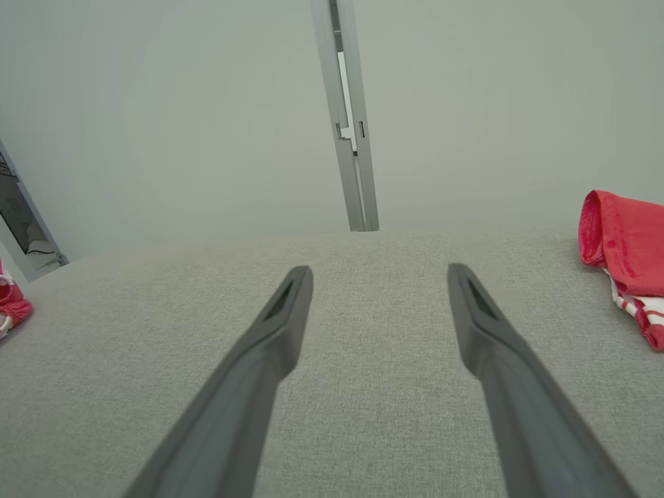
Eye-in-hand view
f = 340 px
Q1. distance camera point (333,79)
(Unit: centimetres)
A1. 73.8 centimetres

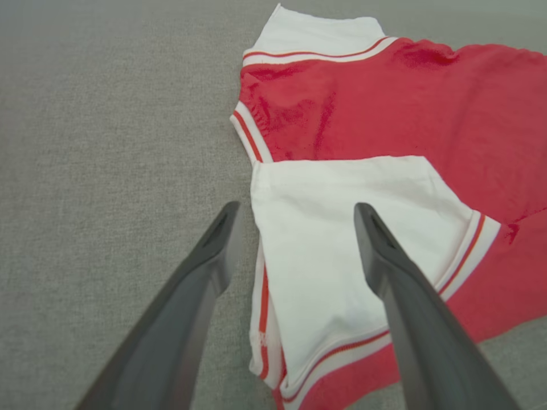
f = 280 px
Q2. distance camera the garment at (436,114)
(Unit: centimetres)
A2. 22.1 centimetres

